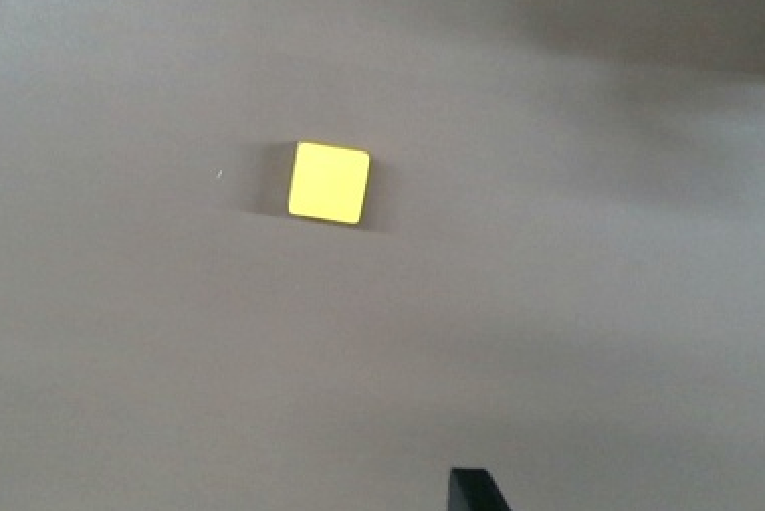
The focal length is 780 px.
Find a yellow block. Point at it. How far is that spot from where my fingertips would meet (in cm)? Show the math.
Where the fingertips would meet: pixel (226, 487), depth ≈ 16.4 cm
Yellow block: pixel (328, 178), depth ≈ 53.7 cm
Forward = object depth - fingertip depth = 53.7 - 16.4 = 37.3 cm
Right of the fingertips ≈ 4.5 cm
Down from the fingertips ≈ -7.6 cm
Distance = √(forward² + right² + down²) = √(37.3² + 4.5² + (-7.6)²) = 38.3 cm
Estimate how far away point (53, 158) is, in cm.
58.5
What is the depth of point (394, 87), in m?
0.580
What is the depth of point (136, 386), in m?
0.604
